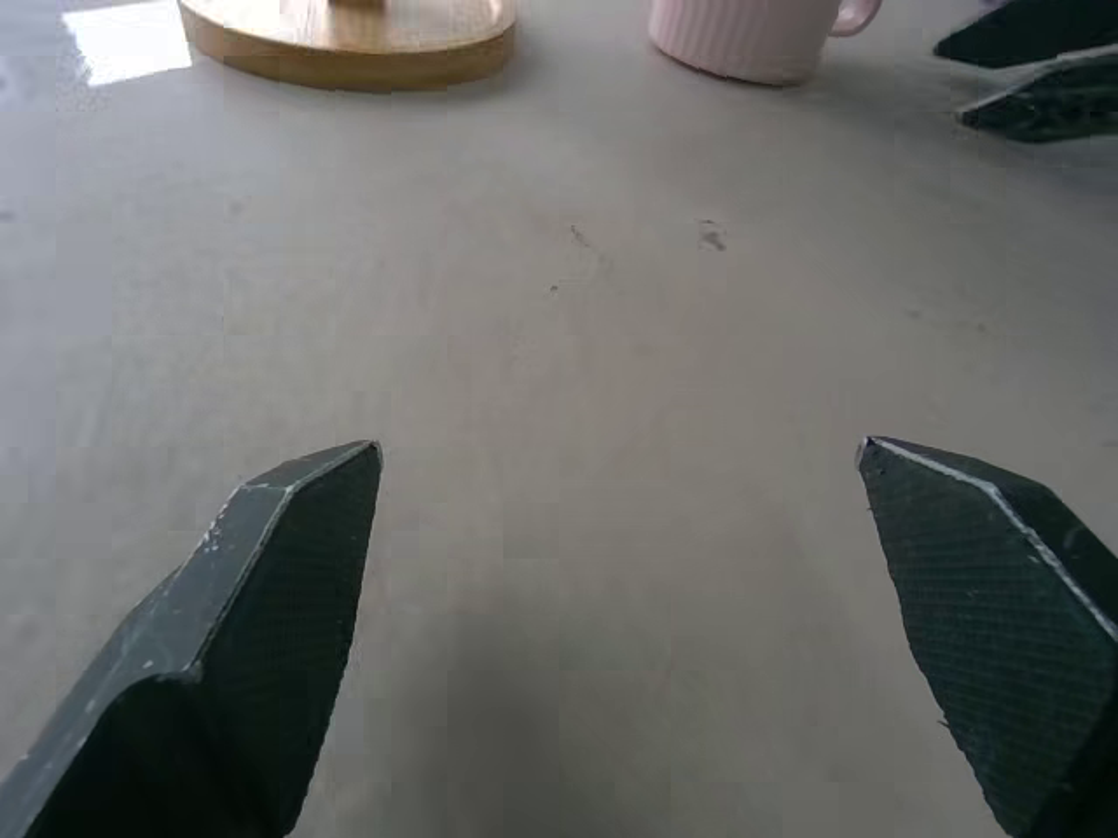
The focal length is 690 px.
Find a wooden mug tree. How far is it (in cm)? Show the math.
Location: (348, 37)
Edges: (194, 45), (512, 45)
Size in the image = 512 - 194 = 318 px
True size ~ 11.5 cm
Depth = focal length * true size / size in the image = 690 * 11.5 / 318 = 25.0 cm
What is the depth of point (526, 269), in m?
0.177
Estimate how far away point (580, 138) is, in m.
0.234
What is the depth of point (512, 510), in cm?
12.4
